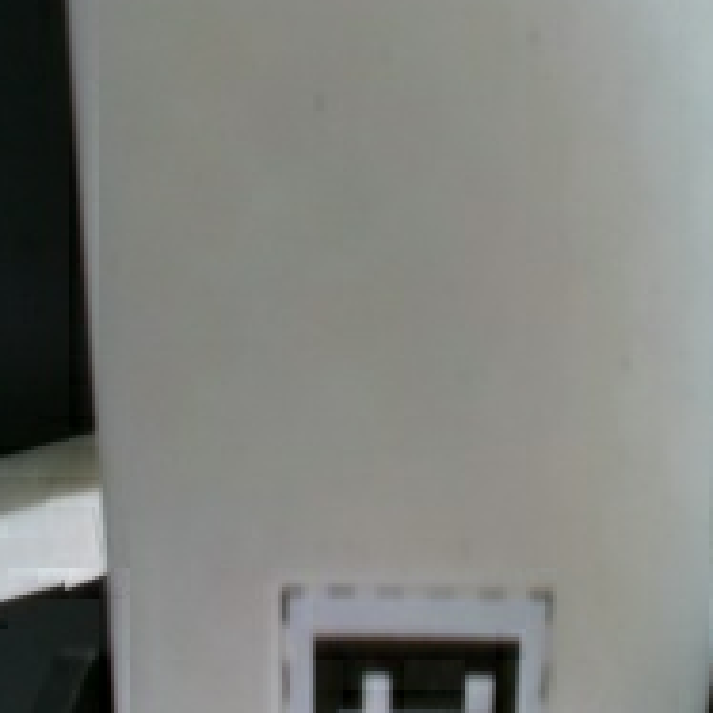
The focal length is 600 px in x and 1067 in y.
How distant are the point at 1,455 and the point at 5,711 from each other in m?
0.072

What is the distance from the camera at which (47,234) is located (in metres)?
0.228

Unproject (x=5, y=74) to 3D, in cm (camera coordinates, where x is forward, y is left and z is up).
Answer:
(21.5, 12.5, 5.7)

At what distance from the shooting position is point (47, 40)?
215 millimetres

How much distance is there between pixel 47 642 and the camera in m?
0.262

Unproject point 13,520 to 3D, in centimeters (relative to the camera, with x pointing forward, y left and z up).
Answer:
(21.6, 12.4, -3.3)

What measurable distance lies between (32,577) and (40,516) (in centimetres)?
1.5

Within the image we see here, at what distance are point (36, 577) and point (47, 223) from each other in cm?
7.5

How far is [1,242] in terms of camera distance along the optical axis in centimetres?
22.7

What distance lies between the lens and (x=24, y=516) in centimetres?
21.7

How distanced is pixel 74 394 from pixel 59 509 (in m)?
0.034

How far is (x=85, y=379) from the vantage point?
0.242 m

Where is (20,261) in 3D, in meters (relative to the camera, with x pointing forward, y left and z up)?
(0.229, 0.128, 0.020)

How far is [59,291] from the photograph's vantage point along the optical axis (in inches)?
9.19

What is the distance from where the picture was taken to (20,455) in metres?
0.235

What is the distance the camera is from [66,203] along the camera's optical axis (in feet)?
0.746
